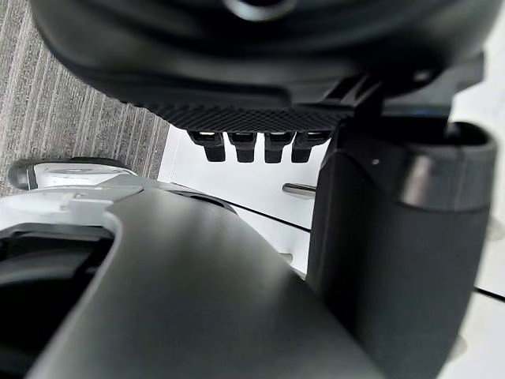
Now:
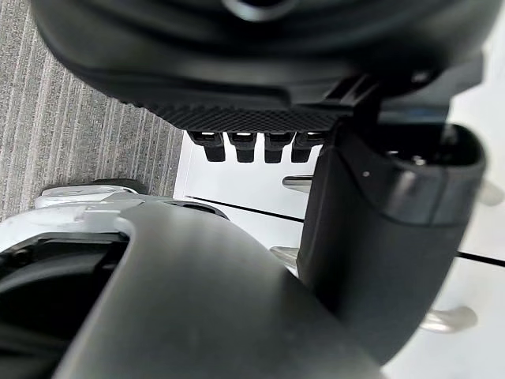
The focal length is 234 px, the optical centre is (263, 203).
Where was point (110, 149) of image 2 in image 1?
[90, 125]
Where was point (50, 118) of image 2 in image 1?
[25, 85]
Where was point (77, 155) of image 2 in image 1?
[54, 129]
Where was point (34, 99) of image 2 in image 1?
[8, 62]
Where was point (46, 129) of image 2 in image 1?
[21, 98]
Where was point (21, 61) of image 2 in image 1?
out of view
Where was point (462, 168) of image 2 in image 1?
on the gripper
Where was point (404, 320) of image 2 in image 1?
on the gripper
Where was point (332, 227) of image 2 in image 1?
moved
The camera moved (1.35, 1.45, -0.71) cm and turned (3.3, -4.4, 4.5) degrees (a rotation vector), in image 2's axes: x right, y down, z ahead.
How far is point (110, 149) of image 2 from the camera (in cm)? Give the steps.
Match in image 1: (90, 125)
Lens distortion: small
Corrected for the turn = (90, 125) rotated by (-3.3, 4.4, -4.5) degrees = (114, 155)
Disparity in y = 155 - 149 = 6 px, too small to triangulate
Depth by eye ≈ 50.3 cm
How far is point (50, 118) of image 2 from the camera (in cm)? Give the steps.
Match in image 1: (25, 85)
Lens distortion: too large to triangulate
Depth by eye ≈ 44.3 cm
